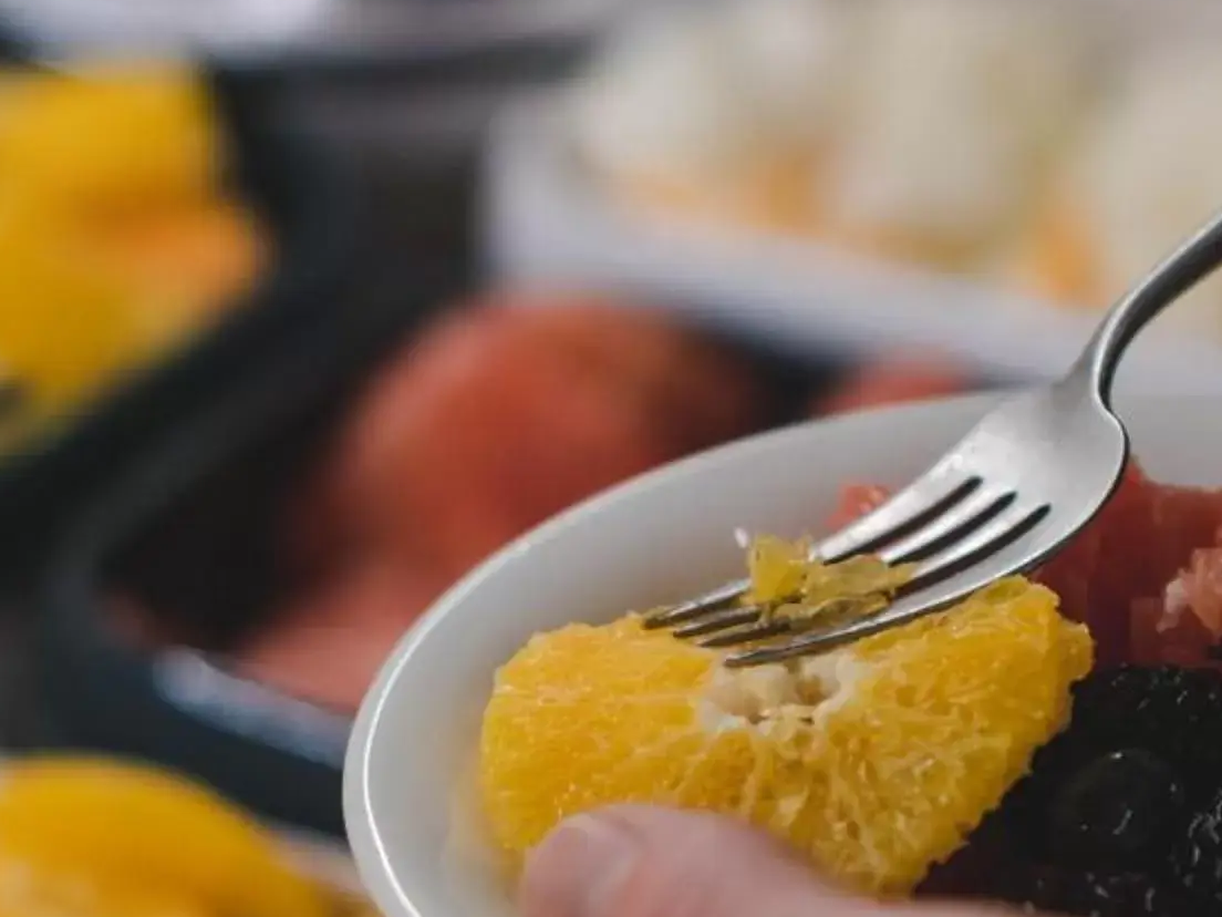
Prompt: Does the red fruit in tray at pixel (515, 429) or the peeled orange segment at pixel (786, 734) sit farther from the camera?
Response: The red fruit in tray.

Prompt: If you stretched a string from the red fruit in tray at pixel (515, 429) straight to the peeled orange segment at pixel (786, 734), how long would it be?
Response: About 31.7 cm.

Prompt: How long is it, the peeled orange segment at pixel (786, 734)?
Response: About 6.6 cm.

